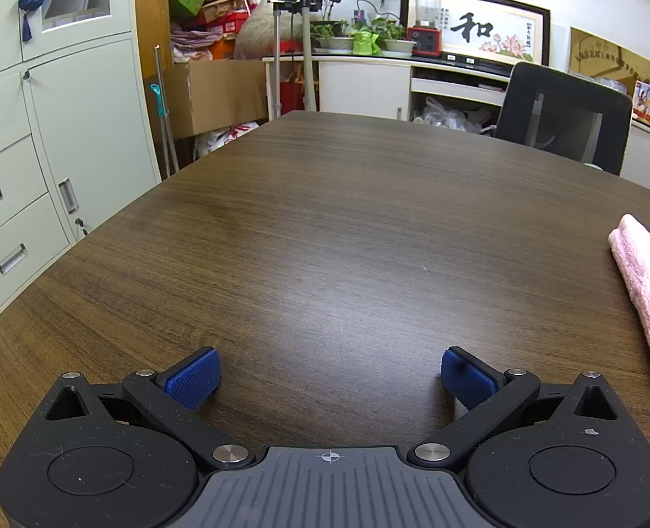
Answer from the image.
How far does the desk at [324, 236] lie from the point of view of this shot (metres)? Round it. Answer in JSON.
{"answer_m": 0.24}
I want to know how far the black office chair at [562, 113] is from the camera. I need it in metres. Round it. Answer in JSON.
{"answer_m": 0.82}
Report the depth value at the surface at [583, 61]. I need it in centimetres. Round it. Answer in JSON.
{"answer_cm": 125}
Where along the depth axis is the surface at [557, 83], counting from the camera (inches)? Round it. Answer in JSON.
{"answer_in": 31}
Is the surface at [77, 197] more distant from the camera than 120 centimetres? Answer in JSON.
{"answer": false}
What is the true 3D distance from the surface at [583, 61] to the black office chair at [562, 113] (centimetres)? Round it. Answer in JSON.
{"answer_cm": 106}
